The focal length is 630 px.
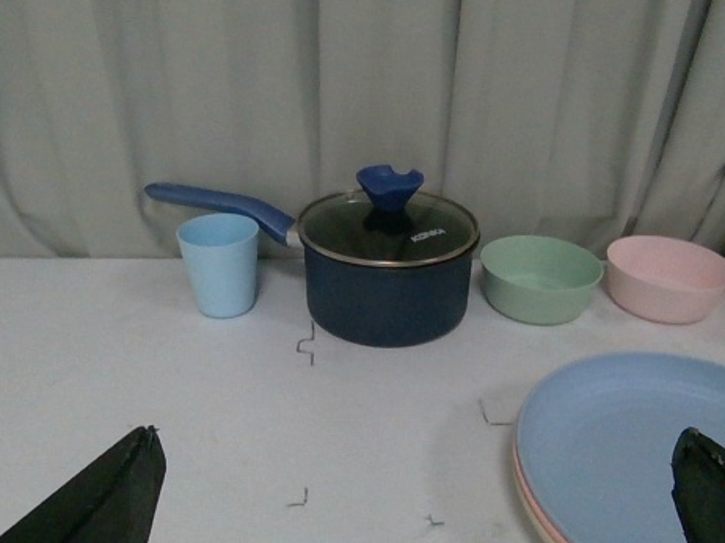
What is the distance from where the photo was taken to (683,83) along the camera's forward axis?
61.8cm

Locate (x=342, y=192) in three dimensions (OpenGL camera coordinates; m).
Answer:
(-0.020, 0.081, -0.648)

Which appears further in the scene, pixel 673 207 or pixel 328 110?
pixel 673 207

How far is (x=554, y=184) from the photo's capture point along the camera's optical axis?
2.175 feet

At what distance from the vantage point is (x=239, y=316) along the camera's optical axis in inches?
23.98

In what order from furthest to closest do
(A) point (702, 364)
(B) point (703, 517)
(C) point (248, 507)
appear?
(A) point (702, 364), (C) point (248, 507), (B) point (703, 517)

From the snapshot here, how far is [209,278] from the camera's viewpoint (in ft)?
1.892

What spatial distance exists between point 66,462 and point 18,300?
25.9 centimetres

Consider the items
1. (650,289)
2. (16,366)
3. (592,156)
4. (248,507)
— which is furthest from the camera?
(592,156)

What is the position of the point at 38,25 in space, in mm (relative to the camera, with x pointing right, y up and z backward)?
(-283, 214, -546)

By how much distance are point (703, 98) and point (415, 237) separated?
317 mm

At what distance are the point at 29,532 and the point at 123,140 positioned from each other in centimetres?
59.5

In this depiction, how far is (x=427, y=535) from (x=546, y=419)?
0.410ft

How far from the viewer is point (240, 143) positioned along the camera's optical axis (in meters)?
0.620

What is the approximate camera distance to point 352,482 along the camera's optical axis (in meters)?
0.422

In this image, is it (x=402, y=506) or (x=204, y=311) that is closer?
(x=402, y=506)

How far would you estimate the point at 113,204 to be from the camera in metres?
0.655

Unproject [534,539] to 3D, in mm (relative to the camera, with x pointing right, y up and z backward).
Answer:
(106, -166, -381)

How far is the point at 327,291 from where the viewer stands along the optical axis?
21.98 inches

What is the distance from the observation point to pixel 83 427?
469 mm

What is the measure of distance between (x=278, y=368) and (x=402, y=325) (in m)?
0.115

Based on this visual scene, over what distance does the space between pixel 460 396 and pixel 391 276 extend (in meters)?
0.113
